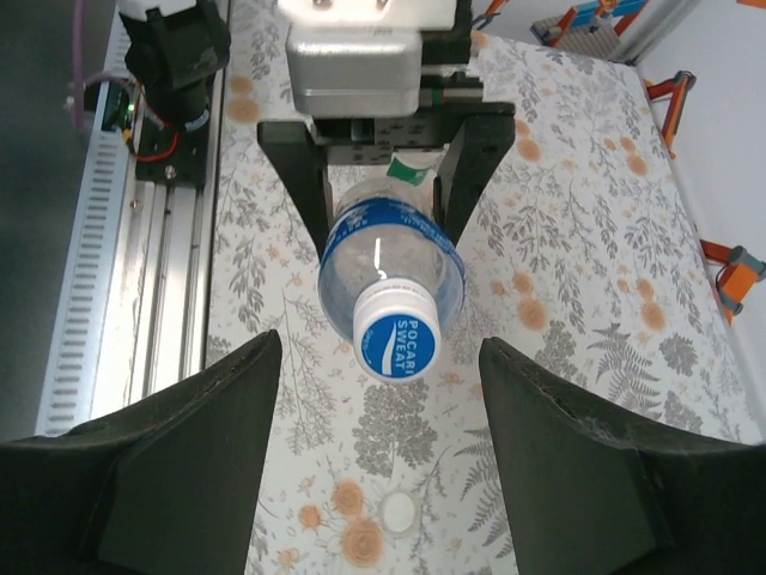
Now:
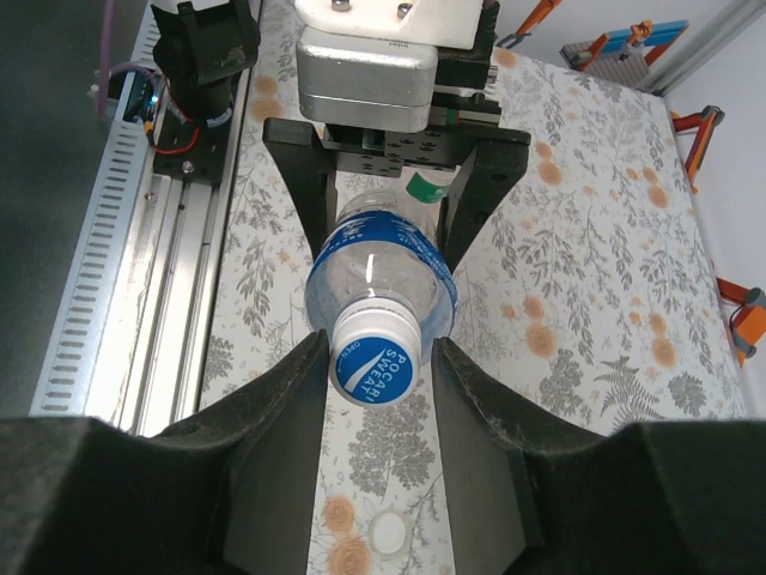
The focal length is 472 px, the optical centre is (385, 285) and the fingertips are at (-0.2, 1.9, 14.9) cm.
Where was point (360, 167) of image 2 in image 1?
[351, 158]
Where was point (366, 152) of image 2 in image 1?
[357, 143]
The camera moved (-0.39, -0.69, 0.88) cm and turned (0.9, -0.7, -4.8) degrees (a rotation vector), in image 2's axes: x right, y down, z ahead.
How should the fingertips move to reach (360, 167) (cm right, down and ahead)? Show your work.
In image 1: (351, 158)
Lens distortion: small
Without the rotation = (351, 158) rotated by (-0.9, 0.7, 4.8) degrees = (367, 164)
Parallax in x = 367 - 360 = 7 px, too small to triangulate
Depth: about 26.4 cm
Right of the camera = (x - centre x) * depth / focal length = (360 - 385) * 26.4 / 472 = -1.4 cm
Down from the camera = (y - centre y) * depth / focal length = (167 - 285) * 26.4 / 472 = -6.6 cm
Offset = (right, down, depth) - fingertips = (-1.4, -6.6, 26.4) - (-0.2, 1.9, 14.9) = (-1.2, -8.5, 11.5) cm
Would closing now pinch that exact spot? no
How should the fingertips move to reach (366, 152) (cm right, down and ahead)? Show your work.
In image 1: (357, 143)
Lens distortion: small
Without the rotation = (357, 143) rotated by (-0.9, 0.7, 4.8) degrees = (374, 150)
Parallax in x = 374 - 366 = 8 px, too small to triangulate
Depth: about 24.3 cm
Right of the camera = (x - centre x) * depth / focal length = (366 - 385) * 24.3 / 472 = -1.0 cm
Down from the camera = (y - centre y) * depth / focal length = (152 - 285) * 24.3 / 472 = -6.8 cm
Offset = (right, down, depth) - fingertips = (-1.0, -6.8, 24.3) - (-0.2, 1.9, 14.9) = (-0.8, -8.7, 9.4) cm
Would closing now pinch that exact spot? no
